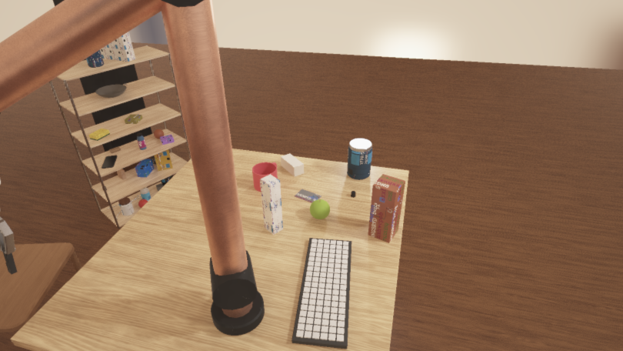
Not the pixel distance, the real one: how far is the box at pixel (385, 207) from the card at pixel (308, 195)? A rough figure will do.
Answer: 35 centimeters
Roughly how far is the block at pixel (292, 165) from the point at (105, 66) in the actual scene? A rough figure will do.
Answer: 134 centimeters
How far do you reckon the point at (98, 242) is from the point at (598, 317)? A rough figure will do.
Answer: 273 centimeters
Camera distance of the box at pixel (385, 207)? A rough figure will do.
Answer: 115 centimeters
is the block at pixel (292, 165) behind the point at (69, 306) depth-wise
Answer: Yes
